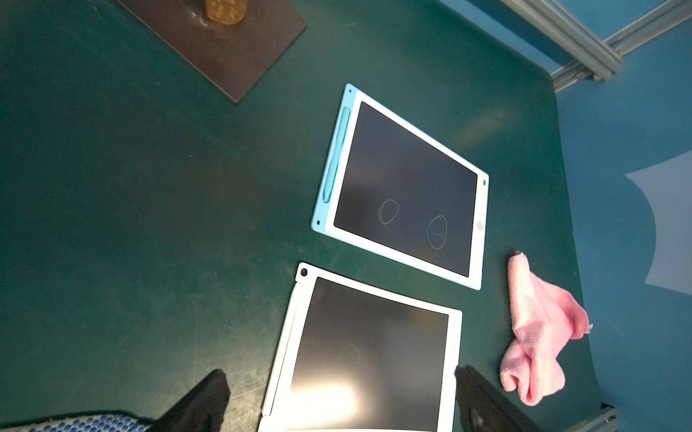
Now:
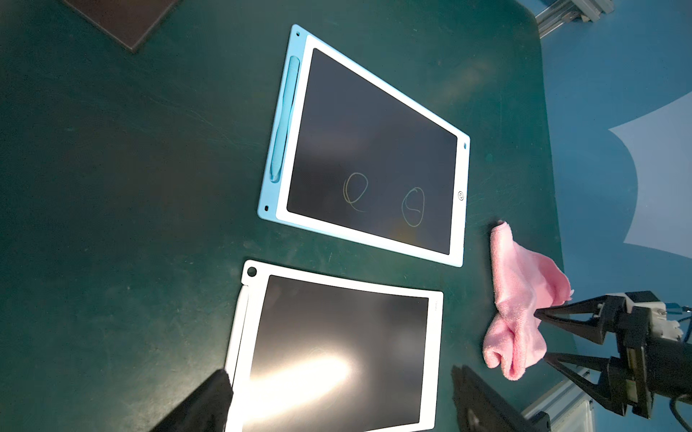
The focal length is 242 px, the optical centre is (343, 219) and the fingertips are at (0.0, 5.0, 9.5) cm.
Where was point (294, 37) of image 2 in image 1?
[347, 93]
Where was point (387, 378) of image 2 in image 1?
[409, 385]
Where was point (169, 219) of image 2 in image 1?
[248, 225]
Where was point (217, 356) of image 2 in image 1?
[272, 339]
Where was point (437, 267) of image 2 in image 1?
[457, 287]
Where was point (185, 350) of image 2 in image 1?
[249, 329]
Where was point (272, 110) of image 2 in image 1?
[327, 146]
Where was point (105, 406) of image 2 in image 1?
[190, 365]
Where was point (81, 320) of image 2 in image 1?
[182, 294]
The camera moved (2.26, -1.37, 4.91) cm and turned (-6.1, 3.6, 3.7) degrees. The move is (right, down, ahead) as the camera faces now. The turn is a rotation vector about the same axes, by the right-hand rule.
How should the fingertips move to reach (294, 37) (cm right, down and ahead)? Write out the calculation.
Same point in image 1: (347, 93)
Lens distortion: small
Without the rotation = (347, 93) rotated by (6.1, -3.6, -3.7) degrees = (322, 58)
Shift in x = 322 − 294 = 28 px
Pixels from centre = 322 − 343 = -21 px
Depth = (focal length × move right − pixels from centre × move ahead) ÷ shift = (242 × 2.26 − (-21) × 4.91) ÷ 28 = (546.92 − (-103.11)) ÷ 28 = 650.03 ÷ 28 = 23.2 cm
Right of the camera ≈ -4.7 cm
Down from the camera ≈ -16.4 cm
From the fingertips = (right, down, depth) − fingertips = (-4.7, -16.4, 23.2) − (0.0, 5.0, 9.5) = (-4.7, -21.4, 13.7) cm
Is that point where the fingertips would close? no
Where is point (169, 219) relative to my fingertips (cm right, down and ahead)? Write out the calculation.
Same point in image 1: (248, 225)
Lens distortion: small
Without the rotation = (248, 225) rotated by (6.1, -3.6, -3.7) degrees = (230, 206)
Shift in x = 230 − 169 = 61 px
Pixels from centre = 230 − 343 = -113 px
Depth = (focal length × move right − pixels from centre × move ahead) ÷ shift = (242 × 2.26 − (-113) × 4.91) ÷ 61 = (546.92 − (-554.83)) ÷ 61 = 1101.75 ÷ 61 = 18.1 cm
Right of the camera = (x − centre x) × depth ÷ focal length = (169 − 343) × 18.1 ÷ 242 = -13.0 cm
Down from the camera = (y − centre y) × depth ÷ focal length = (219 − 219) × 18.1 ÷ 242 = 0.0 cm
From the fingertips = (right, down, depth) − fingertips = (-13.0, 0.0, 18.1) − (0.0, 5.0, 9.5) = (-13.0, -5.0, 8.6) cm
Is that point where the fingertips would close? no
